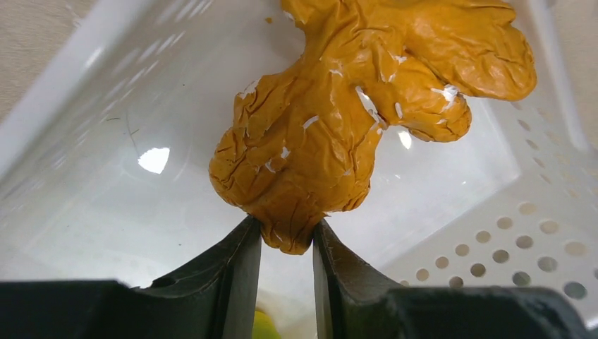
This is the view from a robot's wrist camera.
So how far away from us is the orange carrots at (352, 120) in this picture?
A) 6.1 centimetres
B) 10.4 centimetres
B

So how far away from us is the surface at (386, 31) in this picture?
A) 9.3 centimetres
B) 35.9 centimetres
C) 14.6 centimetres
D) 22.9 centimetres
A

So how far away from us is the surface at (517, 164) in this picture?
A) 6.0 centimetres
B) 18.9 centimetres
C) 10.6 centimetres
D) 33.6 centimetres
B

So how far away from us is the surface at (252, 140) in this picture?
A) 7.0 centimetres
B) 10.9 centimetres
B

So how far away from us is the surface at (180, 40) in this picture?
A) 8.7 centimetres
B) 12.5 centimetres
B

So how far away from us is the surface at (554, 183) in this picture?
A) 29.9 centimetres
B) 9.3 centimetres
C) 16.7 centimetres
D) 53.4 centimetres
C

